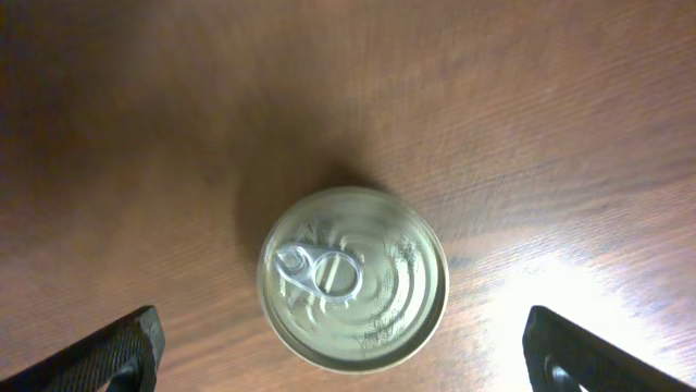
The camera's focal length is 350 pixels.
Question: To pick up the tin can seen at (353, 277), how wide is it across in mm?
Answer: 79 millimetres

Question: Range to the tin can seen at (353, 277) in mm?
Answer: 147 millimetres

